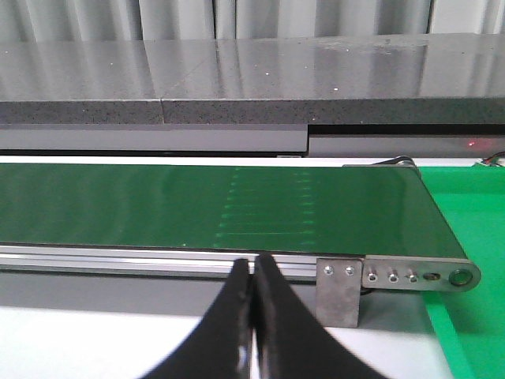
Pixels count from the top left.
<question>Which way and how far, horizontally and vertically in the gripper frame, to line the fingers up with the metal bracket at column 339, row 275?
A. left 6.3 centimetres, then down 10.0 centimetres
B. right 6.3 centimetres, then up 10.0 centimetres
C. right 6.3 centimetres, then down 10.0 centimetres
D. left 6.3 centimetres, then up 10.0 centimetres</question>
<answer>C. right 6.3 centimetres, then down 10.0 centimetres</answer>
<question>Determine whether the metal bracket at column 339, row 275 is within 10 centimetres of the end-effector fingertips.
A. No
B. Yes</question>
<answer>A. No</answer>
